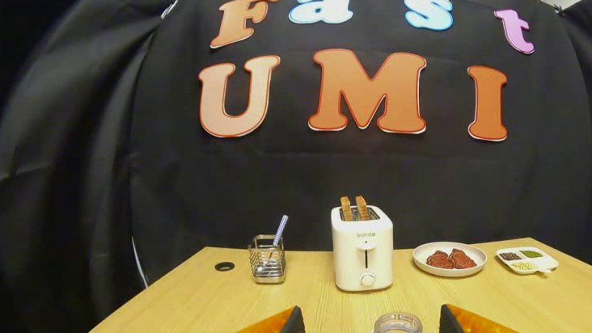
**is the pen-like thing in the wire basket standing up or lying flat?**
it's standing up, leaning a bit to one side.

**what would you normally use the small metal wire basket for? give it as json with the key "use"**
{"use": "holding small items like utensils or pens"}

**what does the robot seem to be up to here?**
some kind of food prep, maybe making breakfast

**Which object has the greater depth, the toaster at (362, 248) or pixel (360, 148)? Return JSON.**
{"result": "pixel (360, 148)"}

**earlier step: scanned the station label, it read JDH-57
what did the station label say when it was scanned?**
JDH-57

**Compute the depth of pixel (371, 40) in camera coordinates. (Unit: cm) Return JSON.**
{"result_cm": 75.8}

